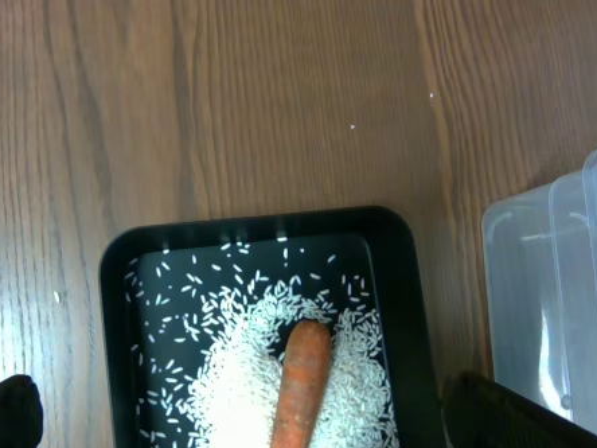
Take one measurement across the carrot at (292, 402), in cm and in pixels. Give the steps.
Physical size: about 2.6 cm
Opposite edges: (278, 400), (319, 407)
Size in pixels = sqrt((319 - 278)^2 + (407 - 400)^2) = 42 px
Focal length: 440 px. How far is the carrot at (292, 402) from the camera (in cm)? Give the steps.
Distance from the camera = focal length * physical size / size in pixels = 440 * 2.6 / 42 = 27.2 cm
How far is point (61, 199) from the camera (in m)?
0.275
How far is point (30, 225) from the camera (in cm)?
27.0
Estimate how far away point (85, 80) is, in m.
0.288
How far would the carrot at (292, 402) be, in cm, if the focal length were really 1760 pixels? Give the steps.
Distance from the camera = focal length * physical size / size in pixels = 1760 * 2.6 / 42 = 109.0 cm
